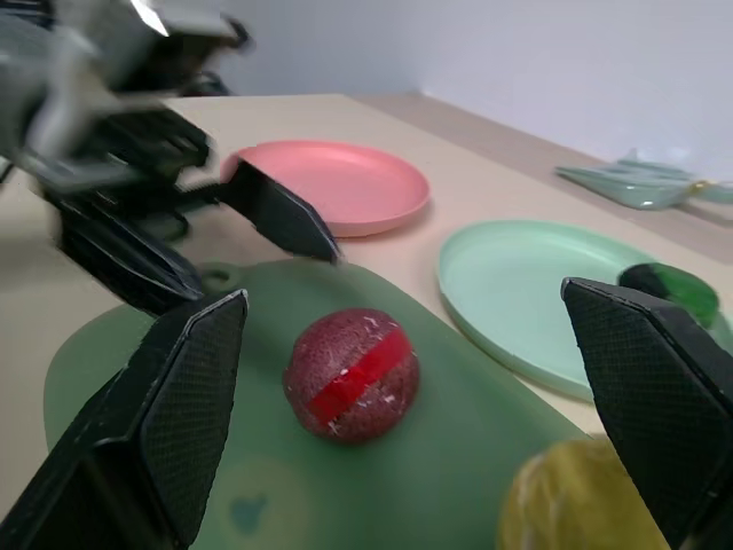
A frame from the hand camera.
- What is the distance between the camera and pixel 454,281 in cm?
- ~32.5 centimeters.
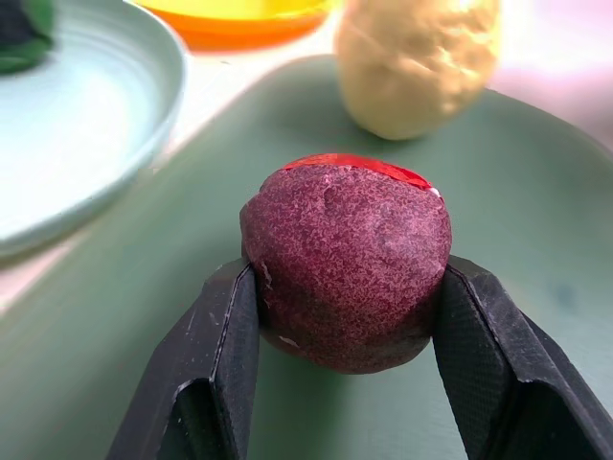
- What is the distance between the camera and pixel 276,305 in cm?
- ~8.7 centimeters.
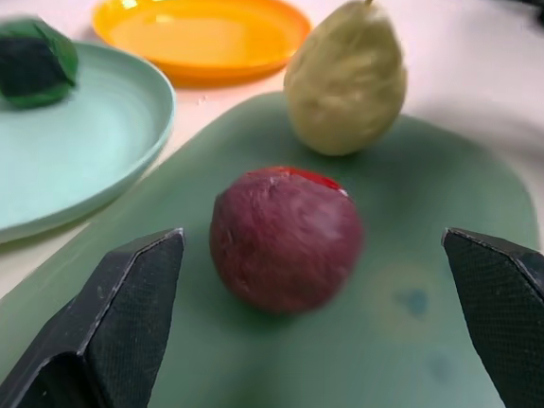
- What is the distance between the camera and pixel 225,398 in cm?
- ~13.2 centimeters.
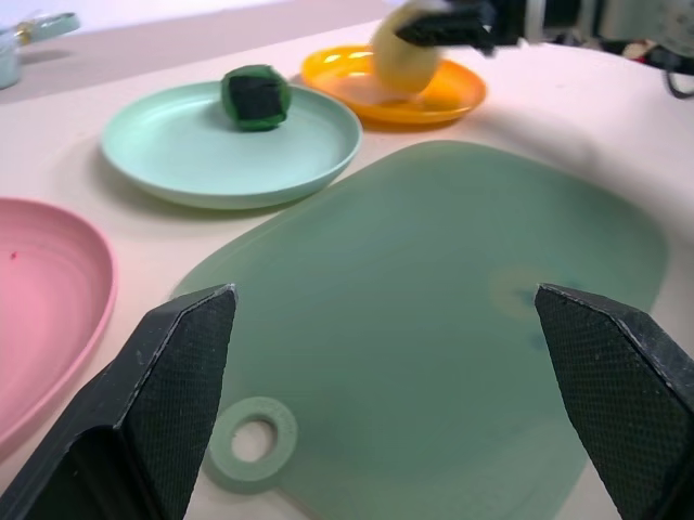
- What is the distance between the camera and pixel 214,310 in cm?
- ~8.8 centimeters.
